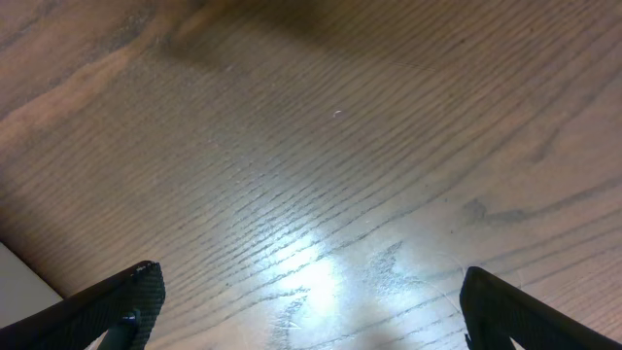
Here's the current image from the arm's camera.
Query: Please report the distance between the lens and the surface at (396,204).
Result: 20.7 cm
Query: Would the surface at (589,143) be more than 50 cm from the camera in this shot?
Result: No
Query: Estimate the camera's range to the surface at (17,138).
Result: 18.9 cm
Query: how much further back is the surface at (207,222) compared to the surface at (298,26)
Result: 3.1 cm
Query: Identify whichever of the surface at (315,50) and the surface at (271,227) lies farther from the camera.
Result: The surface at (271,227)
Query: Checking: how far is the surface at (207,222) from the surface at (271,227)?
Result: 4.2 cm
